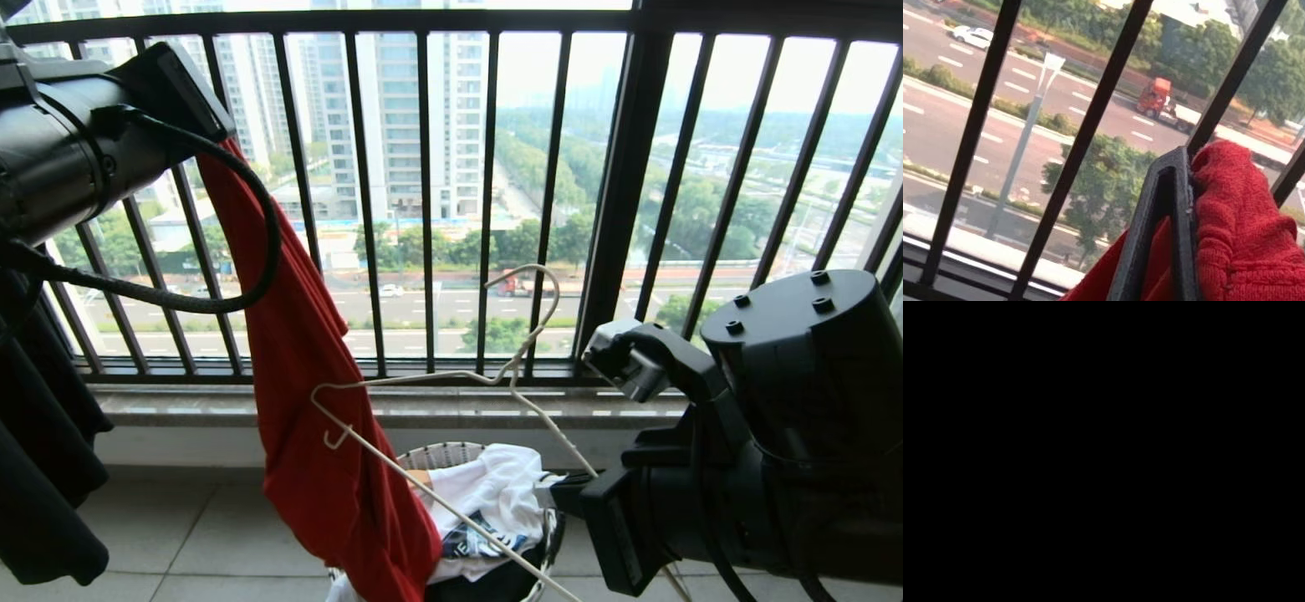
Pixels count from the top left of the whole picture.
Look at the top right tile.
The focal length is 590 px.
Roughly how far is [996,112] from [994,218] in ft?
0.56

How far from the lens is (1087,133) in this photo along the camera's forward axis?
2.298ft

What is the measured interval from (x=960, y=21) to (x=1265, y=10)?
12.95 inches

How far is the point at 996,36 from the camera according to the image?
66.3 centimetres

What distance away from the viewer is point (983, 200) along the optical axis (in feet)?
2.64

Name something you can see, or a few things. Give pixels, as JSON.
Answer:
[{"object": "garment", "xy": [1262, 267]}]

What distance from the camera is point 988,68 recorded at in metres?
0.68

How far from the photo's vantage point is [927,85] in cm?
72.5

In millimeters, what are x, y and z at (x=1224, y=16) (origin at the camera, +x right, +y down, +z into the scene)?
(126, -138, 615)

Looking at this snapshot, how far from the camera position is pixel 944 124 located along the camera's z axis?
29.65 inches

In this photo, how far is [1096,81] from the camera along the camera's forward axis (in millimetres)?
672

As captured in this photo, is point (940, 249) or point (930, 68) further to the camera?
point (940, 249)

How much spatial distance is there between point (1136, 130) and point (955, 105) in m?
0.22

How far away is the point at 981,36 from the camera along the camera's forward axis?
0.68 m

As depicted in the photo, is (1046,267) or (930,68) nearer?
(930,68)

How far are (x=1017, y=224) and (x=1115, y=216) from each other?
0.447 ft

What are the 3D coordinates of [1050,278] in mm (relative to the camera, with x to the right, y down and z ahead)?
(-77, 188, 858)
